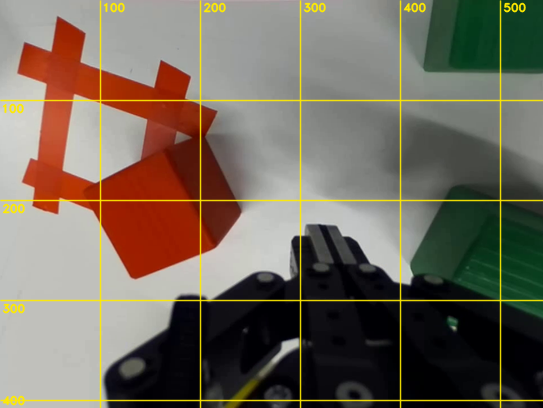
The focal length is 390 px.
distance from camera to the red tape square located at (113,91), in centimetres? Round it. roughly 21 centimetres
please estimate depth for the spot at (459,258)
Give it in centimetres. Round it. roughly 16 centimetres
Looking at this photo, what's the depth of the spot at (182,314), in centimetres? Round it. roughly 10 centimetres
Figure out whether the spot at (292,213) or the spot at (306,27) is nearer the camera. the spot at (306,27)
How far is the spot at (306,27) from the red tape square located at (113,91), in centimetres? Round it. roughly 11 centimetres
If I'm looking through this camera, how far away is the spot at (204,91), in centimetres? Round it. roughly 20 centimetres
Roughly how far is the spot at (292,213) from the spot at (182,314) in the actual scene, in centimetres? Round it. roughly 12 centimetres
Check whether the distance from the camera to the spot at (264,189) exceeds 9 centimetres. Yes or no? yes
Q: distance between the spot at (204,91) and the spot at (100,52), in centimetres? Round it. roughly 6 centimetres
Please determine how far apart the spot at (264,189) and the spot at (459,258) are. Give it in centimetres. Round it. roughly 10 centimetres
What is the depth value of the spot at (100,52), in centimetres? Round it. roughly 20 centimetres
